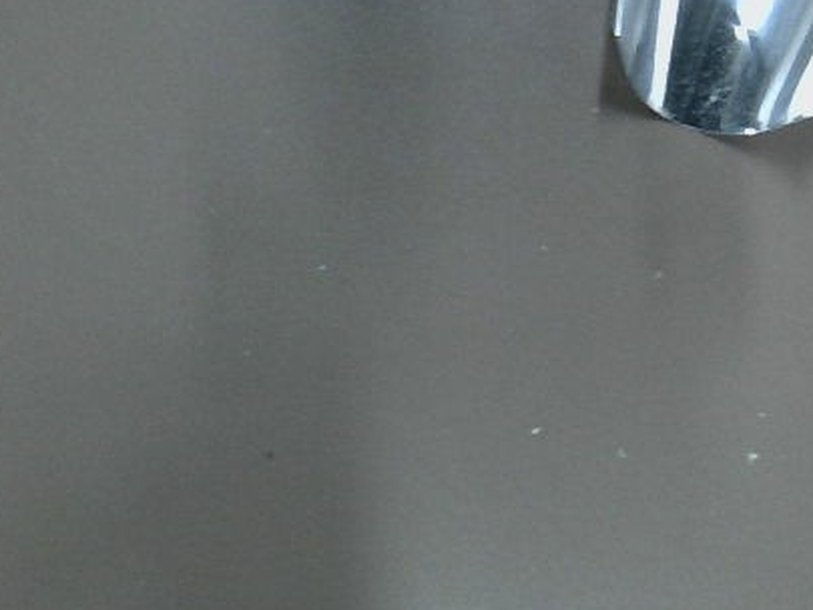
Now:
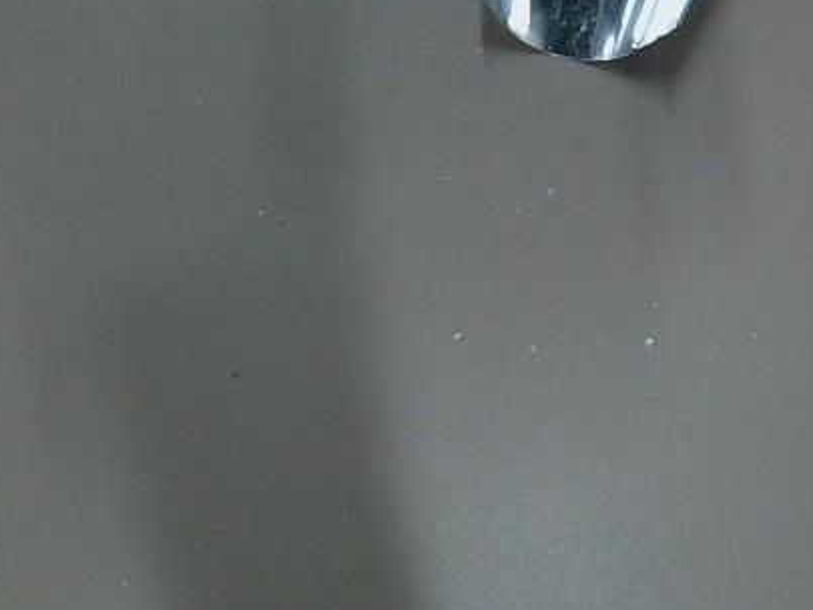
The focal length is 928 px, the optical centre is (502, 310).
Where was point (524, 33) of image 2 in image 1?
[654, 101]
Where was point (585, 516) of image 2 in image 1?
out of view
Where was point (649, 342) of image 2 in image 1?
[752, 456]
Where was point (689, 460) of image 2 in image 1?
[785, 597]
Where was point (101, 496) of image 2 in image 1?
[90, 583]
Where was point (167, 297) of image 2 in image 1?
[201, 353]
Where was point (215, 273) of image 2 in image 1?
[261, 330]
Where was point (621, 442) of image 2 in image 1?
[710, 569]
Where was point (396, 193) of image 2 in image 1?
[482, 259]
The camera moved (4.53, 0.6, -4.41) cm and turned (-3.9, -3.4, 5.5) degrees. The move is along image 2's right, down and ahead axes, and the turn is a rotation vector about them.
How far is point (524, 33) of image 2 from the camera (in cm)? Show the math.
Same point in image 1: (654, 101)
Lens distortion: small
With the camera's turn undone = (654, 101) rotated by (3.9, 3.4, -5.5) degrees = (690, 14)
Parallax in x = 690 - 524 = 166 px
Pixels from centre = 690 - 502 = 188 px
Depth = (focal length × move right - pixels from centre × move ahead) / parallax = (928 × 4.53 - 188 × (-4.41)) / 166 = (4203.84 - (-829.08)) / 166 = 5032.92 / 166 = 30.3 cm
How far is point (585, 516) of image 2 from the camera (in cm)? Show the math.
Same point in image 1: out of view, so can't triangulate
Depth ≈ 33.1 cm
